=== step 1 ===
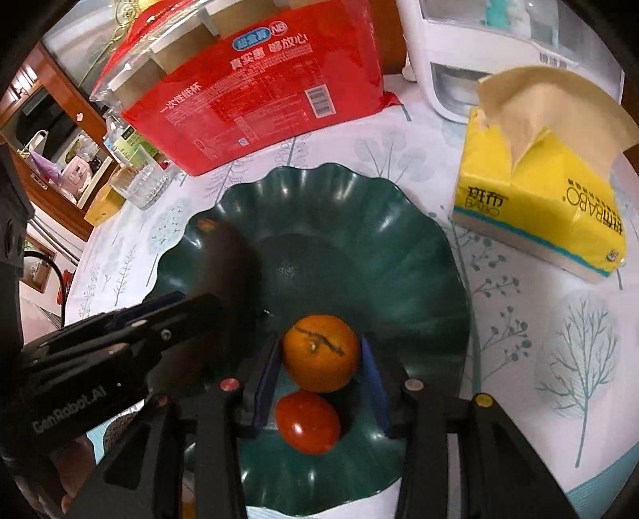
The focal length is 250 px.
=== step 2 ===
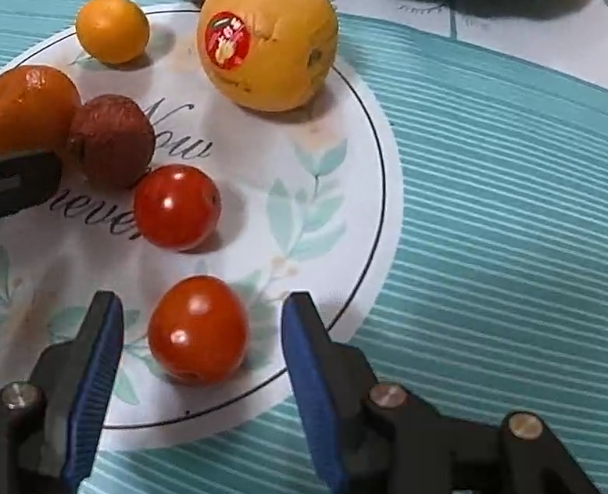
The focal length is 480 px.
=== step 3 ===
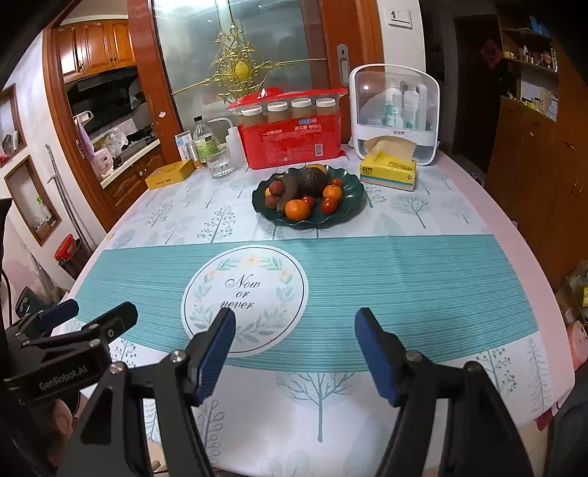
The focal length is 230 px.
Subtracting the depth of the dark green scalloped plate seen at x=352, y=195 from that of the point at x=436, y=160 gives 5 inches.
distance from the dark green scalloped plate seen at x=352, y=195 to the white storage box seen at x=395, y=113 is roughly 12 inches
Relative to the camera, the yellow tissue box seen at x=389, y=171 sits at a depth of 18 inches.
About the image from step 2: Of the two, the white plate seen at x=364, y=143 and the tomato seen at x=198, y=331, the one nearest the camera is the tomato.
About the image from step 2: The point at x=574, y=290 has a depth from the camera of 6 inches.
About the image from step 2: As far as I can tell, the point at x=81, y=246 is 6 inches from the camera.
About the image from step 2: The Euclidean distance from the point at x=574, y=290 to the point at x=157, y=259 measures 6 inches.
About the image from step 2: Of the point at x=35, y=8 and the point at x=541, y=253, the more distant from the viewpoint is the point at x=35, y=8.
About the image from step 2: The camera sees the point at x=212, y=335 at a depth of 5 inches.
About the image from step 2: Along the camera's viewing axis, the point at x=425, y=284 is 6 inches out.
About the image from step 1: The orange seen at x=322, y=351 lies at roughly 4 inches from the camera.
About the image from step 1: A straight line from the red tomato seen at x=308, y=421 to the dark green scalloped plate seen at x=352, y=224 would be 5 inches long.
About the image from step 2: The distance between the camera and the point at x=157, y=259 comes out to 6 inches.
